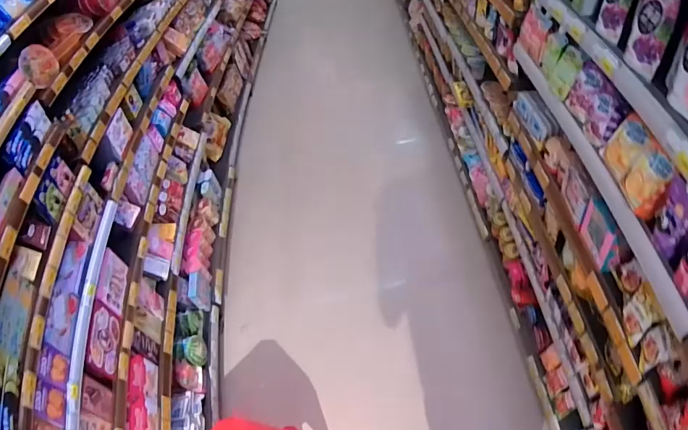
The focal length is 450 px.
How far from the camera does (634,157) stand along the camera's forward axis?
654mm

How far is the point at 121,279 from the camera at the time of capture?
1.38 m

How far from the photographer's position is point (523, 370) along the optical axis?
1.46 m

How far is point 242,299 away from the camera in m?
2.16

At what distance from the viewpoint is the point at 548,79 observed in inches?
36.76

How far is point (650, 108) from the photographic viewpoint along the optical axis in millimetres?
542

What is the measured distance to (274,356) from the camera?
1874mm

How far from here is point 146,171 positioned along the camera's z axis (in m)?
1.72

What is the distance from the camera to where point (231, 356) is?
6.378 feet
